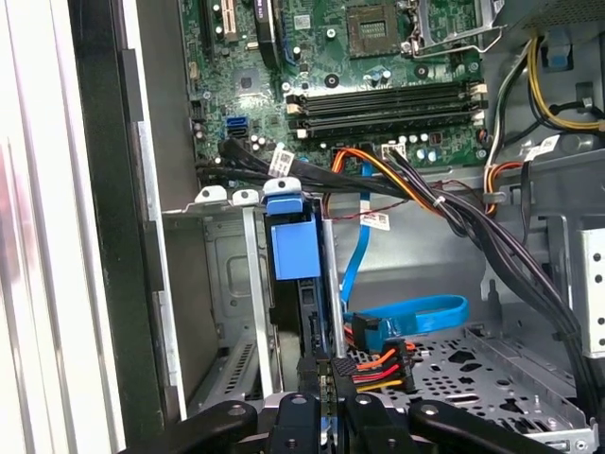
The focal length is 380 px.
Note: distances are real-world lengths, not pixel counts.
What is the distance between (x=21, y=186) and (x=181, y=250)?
19.9 centimetres

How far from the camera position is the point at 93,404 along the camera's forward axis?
347 mm

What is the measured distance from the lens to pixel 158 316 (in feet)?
0.56

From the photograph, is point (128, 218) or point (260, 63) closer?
point (128, 218)

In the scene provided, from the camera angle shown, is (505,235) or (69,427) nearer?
(505,235)

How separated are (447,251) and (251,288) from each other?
8.63 inches

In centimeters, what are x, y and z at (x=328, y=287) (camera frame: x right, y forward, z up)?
(1.4, 19.1, -2.8)

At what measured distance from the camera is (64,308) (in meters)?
0.34

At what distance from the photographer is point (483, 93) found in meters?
0.30

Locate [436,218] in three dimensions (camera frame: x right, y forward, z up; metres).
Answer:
(0.122, 0.335, 0.011)

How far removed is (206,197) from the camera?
0.18m

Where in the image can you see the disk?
[295,248]

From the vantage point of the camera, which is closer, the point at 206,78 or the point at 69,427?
the point at 206,78

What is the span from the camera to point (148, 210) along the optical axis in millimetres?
168

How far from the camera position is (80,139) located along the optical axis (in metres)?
0.34

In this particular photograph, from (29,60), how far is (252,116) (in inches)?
8.41

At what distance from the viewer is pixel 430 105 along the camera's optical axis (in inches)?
12.22

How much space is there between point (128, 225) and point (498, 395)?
231 millimetres
